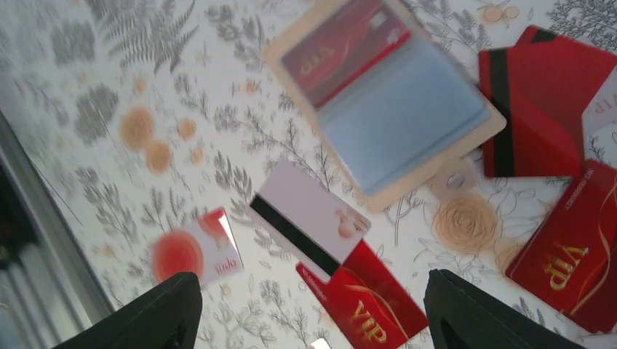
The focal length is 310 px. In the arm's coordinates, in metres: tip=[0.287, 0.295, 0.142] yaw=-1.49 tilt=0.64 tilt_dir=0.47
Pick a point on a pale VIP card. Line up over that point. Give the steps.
Pale VIP card: pixel (316, 225)
Spot straight below the gripper: (370, 251)
Gap right in the picture ≈ -0.039 m
Gap up in the picture ≈ 0.018 m
Picture right, in the arm's axes = (cos(yaw), sin(yaw)) = (cos(-1.49), sin(-1.49)) = (0.081, -0.997)
Picture up, in the arm's axes = (-sin(yaw), cos(yaw)) = (0.997, 0.081)
Move = gap right × picture right + gap up × picture up = -0.039 × (0.081, -0.997) + 0.018 × (0.997, 0.081) = (0.015, 0.040) m
Goal = tip + move = (0.287, 0.295) + (0.015, 0.040) = (0.302, 0.335) m
Distance to move = √(0.015² + 0.040²) = 0.043 m
Already lined up (within 0.02 m)? 0.043 ≥ 0.02, so no
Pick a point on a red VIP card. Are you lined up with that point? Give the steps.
Red VIP card: pixel (363, 32)
Spot straight below the gripper: (370, 251)
Gap right in the picture ≈ 0.002 m
Gap up in the picture ≈ 0.157 m
Picture right, in the arm's axes = (cos(yaw), sin(yaw)) = (cos(-1.49), sin(-1.49)) = (0.081, -0.997)
Picture up, in the arm's axes = (-sin(yaw), cos(yaw)) = (0.997, 0.081)
Move = gap right × picture right + gap up × picture up = 0.002 × (0.081, -0.997) + 0.157 × (0.997, 0.081) = (0.157, 0.011) m
Goal = tip + move = (0.287, 0.295) + (0.157, 0.011) = (0.444, 0.306) m
Distance to move = √(0.157² + 0.011²) = 0.157 m
Lined up (within 0.02 m)? 0.157 ≥ 0.02, so no
